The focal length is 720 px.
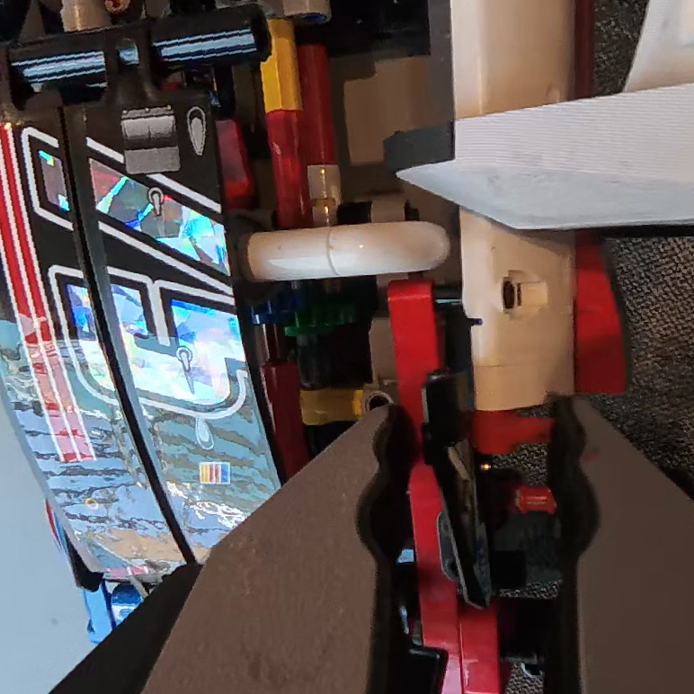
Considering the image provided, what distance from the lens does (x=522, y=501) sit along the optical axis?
0.442ft

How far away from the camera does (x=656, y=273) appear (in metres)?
0.78

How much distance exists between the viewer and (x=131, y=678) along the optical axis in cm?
7.8

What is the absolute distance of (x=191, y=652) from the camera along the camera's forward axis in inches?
3.13

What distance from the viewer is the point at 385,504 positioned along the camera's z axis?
0.347 feet

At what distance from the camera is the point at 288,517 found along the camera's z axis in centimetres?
10.2
